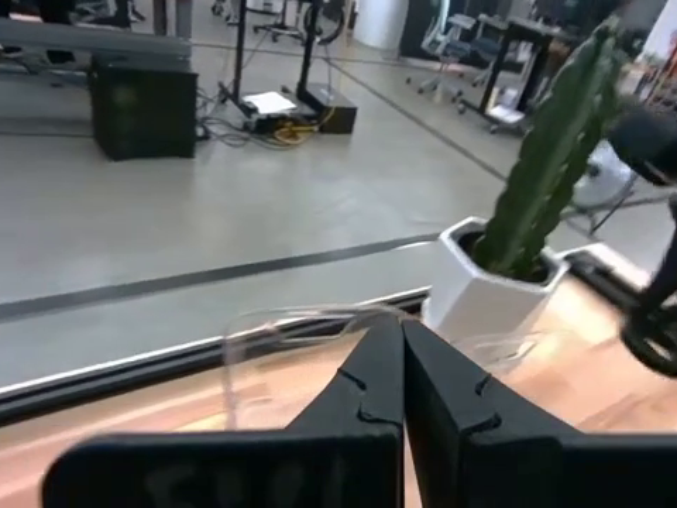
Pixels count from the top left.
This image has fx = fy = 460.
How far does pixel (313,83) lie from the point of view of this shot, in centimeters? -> 374.3 centimeters
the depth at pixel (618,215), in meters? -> 3.273 meters
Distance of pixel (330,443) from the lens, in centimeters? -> 3.5 centimeters
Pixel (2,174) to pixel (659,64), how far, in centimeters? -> 540.0 centimeters
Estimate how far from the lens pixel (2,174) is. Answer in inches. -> 87.4 inches
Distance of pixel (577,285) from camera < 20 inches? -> no
